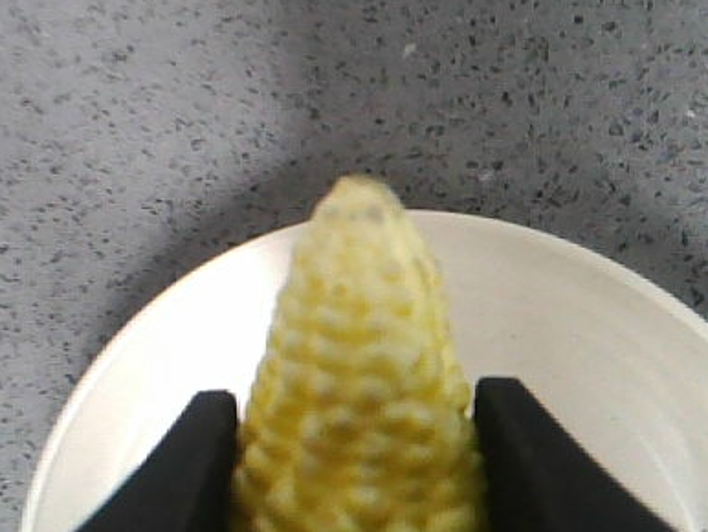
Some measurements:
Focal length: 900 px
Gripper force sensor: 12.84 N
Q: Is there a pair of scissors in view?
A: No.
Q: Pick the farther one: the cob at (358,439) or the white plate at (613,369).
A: I think the white plate.
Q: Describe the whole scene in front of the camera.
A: A yellow ear of corn is between two dark gripper fingers at the bottom of the view. Behind it is a round white dish, resting on a grey speckled surface.
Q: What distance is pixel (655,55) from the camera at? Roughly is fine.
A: The depth is 0.21 metres.
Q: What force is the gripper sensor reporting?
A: The gripper force sensor reports 12.84 N.
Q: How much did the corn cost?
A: Can't tell from the photo.
